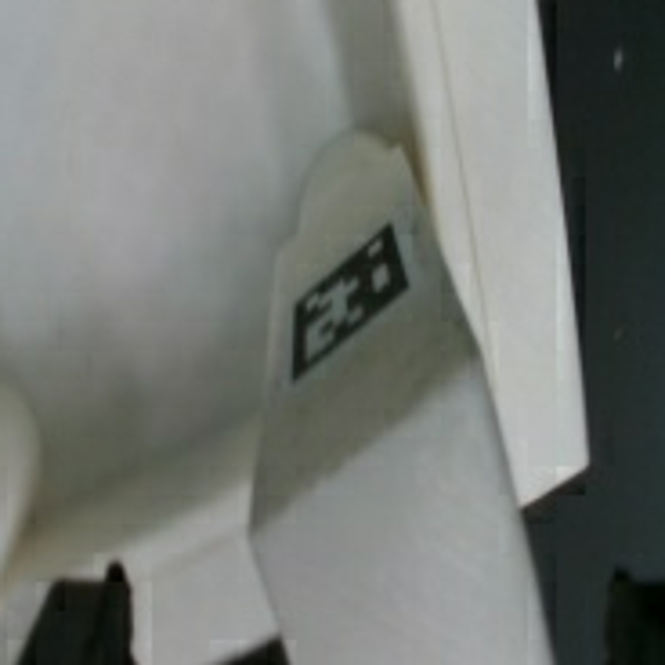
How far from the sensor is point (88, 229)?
0.15 metres

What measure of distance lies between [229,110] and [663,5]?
0.12m

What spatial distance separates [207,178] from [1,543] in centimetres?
7.4

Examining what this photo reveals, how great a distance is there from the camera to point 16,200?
0.15 metres

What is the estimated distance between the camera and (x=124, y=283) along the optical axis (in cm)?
15.5

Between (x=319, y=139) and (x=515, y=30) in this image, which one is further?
(x=319, y=139)

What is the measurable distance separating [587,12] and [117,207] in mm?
127

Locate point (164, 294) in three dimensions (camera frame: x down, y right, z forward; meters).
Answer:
(-0.006, -0.046, 0.156)

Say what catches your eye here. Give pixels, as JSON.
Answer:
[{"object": "leg", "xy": [374, 424]}]

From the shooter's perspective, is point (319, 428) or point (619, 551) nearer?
point (319, 428)

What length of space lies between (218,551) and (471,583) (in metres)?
0.09

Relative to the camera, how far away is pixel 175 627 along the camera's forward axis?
149 millimetres

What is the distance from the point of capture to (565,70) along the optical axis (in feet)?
0.50

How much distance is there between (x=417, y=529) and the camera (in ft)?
0.23

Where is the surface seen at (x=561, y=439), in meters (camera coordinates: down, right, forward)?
(0.015, 0.057, 0.143)

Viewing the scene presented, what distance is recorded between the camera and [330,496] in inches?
2.74

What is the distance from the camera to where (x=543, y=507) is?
178mm

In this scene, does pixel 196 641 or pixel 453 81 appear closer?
pixel 453 81
